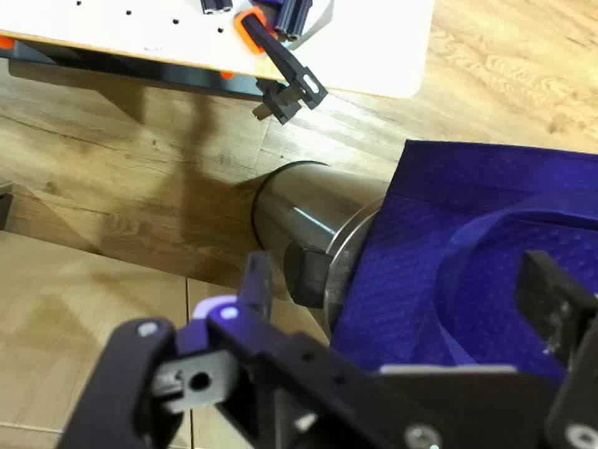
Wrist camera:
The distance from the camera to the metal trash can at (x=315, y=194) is 33 in.
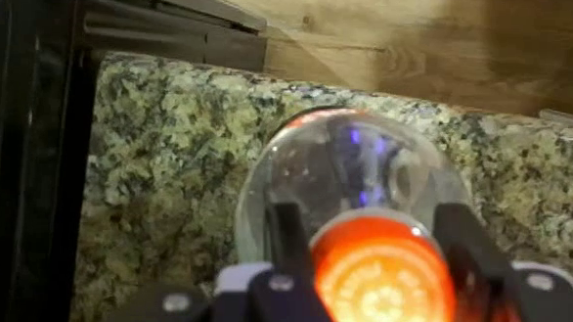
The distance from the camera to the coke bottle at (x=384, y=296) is 6 in.
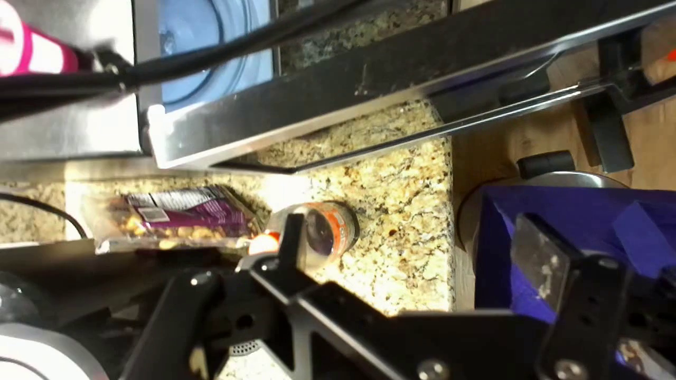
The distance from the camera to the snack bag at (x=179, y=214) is 18 in.
